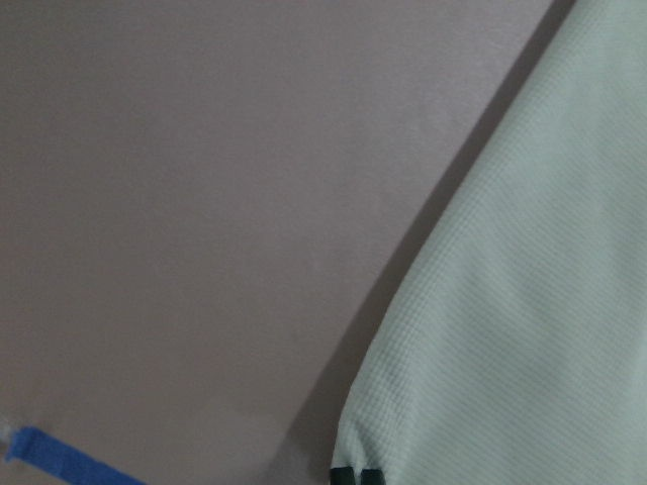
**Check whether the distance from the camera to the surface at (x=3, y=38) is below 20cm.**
Yes.

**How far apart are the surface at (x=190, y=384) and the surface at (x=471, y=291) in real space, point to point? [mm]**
105mm.

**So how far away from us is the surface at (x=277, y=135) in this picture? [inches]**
6.3in.

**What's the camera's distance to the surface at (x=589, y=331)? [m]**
0.189m.

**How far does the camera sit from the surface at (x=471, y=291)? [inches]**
6.9in.

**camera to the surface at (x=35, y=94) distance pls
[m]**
0.136m.

